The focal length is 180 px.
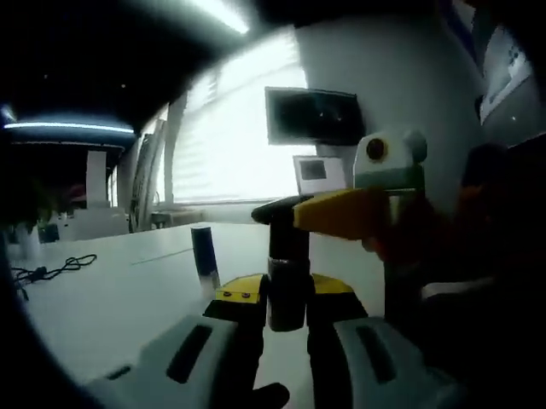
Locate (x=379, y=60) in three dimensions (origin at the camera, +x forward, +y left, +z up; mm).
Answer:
(888, -733, 1009)

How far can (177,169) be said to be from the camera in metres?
2.03

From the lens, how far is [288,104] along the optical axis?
35.76 inches

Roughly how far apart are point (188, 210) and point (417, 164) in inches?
84.59

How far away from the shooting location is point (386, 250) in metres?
0.14

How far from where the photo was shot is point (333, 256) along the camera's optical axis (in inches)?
17.15

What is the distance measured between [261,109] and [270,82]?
0.931 feet

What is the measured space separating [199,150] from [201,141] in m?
0.10

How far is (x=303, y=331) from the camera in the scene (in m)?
0.17

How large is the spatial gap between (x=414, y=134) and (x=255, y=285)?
0.646 ft

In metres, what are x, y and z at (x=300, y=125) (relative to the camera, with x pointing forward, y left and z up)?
(0.928, -0.115, 0.388)

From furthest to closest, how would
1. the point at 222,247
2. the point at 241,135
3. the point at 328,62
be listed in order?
the point at 241,135 > the point at 328,62 > the point at 222,247

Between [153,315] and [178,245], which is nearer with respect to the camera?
[153,315]

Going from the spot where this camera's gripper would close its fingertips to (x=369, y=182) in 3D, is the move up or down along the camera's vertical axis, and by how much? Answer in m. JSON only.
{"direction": "up", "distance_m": 0.065}

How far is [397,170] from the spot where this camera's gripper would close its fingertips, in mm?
138

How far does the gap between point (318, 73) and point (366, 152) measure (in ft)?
4.44

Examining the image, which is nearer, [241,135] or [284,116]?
[284,116]

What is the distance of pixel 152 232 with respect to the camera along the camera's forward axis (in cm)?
85.3

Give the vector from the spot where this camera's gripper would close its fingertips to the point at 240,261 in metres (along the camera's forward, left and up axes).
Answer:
(0.317, 0.100, -0.117)

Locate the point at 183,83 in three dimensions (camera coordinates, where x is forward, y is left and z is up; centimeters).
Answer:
(204.4, 144.3, 170.2)

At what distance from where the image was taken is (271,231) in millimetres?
108

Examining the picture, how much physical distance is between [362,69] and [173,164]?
7.715 feet

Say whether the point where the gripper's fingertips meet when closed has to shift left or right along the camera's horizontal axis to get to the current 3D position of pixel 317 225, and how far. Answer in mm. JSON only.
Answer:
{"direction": "right", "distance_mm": 21}

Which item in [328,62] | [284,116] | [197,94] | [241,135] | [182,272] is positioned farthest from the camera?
[197,94]

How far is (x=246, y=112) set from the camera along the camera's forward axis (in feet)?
4.91

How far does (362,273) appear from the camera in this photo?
0.30 metres

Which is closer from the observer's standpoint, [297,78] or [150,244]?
[150,244]
